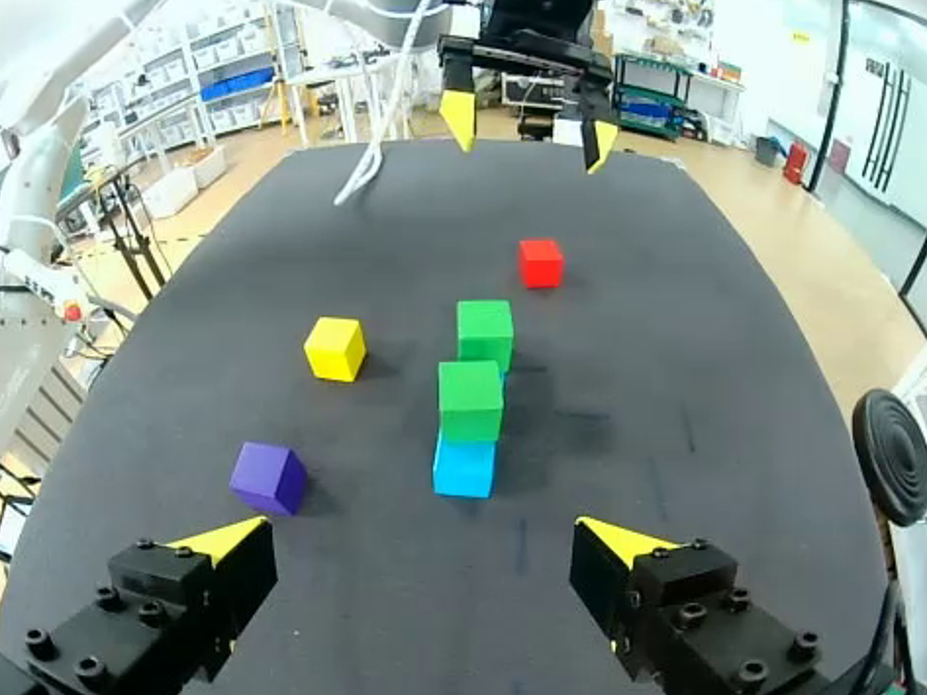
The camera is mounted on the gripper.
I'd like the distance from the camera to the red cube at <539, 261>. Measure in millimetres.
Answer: 318mm
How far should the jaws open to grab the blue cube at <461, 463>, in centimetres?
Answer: 3.1cm
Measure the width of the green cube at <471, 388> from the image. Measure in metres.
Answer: 0.029m
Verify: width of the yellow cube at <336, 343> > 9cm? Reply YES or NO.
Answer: NO
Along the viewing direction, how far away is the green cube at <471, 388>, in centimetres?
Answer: 19.6cm
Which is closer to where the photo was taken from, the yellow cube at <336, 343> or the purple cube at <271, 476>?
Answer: The purple cube
